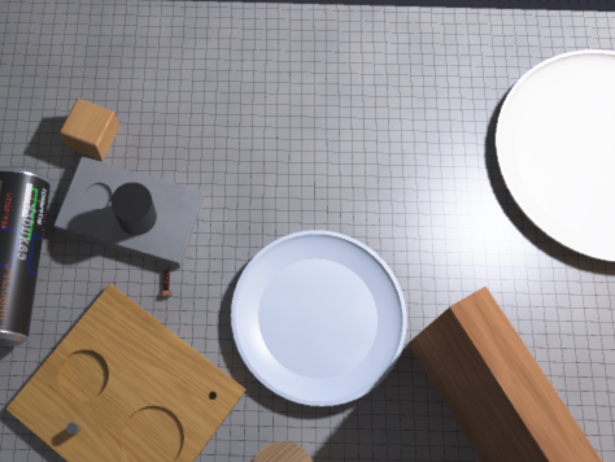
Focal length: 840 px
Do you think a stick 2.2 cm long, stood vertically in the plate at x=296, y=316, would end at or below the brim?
no

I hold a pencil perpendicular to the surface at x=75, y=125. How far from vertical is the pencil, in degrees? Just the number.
0

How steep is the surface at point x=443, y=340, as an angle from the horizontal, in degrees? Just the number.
90

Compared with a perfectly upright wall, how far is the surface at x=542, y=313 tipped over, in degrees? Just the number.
90

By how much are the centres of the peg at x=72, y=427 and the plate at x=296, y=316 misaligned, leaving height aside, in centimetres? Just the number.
20.6

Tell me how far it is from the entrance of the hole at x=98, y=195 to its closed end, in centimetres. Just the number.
0.4

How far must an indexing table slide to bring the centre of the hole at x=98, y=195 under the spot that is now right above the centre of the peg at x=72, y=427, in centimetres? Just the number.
18.4

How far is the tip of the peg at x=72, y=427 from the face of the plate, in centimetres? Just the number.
1.3

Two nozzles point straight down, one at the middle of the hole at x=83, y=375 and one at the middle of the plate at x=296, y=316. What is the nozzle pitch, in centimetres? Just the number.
18.9

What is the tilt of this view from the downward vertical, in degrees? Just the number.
17

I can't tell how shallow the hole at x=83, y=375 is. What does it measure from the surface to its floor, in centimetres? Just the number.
0.5

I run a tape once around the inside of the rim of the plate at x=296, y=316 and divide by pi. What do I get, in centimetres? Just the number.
13.2

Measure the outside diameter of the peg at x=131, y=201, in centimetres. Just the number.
3.2

